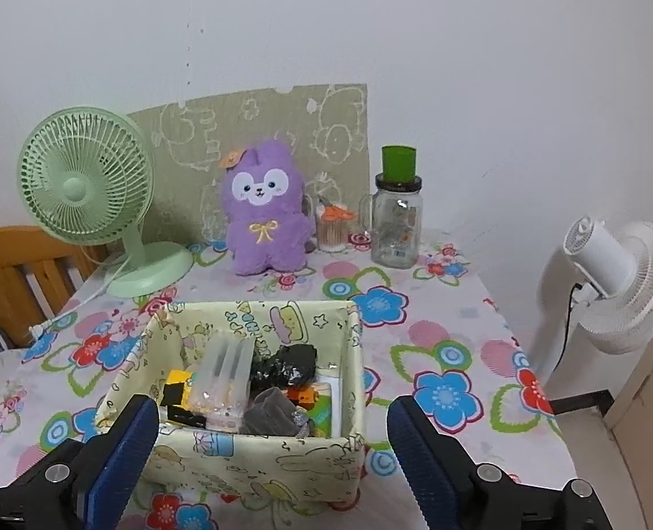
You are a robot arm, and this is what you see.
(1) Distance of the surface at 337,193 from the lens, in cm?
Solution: 65.1
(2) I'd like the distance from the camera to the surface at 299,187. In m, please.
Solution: 0.567
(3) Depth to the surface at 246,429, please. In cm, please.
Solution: 24.7
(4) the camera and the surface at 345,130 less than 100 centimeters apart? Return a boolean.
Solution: true
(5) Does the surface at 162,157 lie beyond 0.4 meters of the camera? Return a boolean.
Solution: true
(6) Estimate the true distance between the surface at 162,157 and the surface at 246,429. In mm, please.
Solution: 541
